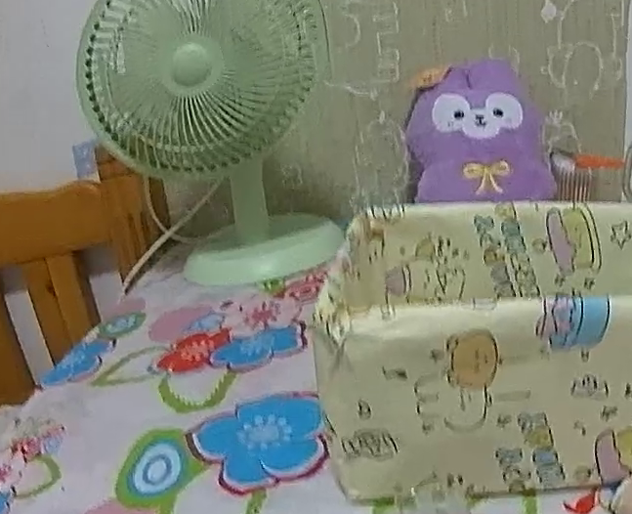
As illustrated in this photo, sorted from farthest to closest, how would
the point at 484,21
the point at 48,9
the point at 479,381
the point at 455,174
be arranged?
the point at 48,9 > the point at 484,21 > the point at 455,174 > the point at 479,381

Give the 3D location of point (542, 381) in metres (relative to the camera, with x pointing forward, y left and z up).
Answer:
(0.220, -0.089, -0.048)

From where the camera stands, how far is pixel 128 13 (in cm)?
46.5

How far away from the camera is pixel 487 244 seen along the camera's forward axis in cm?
35.5

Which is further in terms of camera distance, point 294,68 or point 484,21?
point 484,21

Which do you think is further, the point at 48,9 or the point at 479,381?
the point at 48,9

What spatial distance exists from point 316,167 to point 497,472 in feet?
1.74

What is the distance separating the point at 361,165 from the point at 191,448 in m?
0.46

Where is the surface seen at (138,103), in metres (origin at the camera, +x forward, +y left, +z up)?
(0.488, 0.155, 0.135)

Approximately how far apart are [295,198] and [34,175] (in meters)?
0.37

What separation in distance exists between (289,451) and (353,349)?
114mm

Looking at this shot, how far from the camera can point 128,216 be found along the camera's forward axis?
724 mm

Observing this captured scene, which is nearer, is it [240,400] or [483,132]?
[240,400]

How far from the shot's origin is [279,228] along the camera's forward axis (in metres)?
0.66

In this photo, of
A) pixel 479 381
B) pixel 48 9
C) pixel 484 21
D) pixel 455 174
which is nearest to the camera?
pixel 479 381

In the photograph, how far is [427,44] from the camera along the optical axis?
25.87 inches

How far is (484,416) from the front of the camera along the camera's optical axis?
22.8 centimetres

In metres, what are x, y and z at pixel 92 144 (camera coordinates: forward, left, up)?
(0.743, 0.295, 0.158)

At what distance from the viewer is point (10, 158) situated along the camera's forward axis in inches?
29.91

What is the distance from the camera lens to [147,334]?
1.651 ft

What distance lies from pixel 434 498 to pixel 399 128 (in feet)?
1.75

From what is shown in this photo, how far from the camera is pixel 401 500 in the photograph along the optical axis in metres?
0.25

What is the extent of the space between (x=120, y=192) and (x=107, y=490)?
1.549 ft
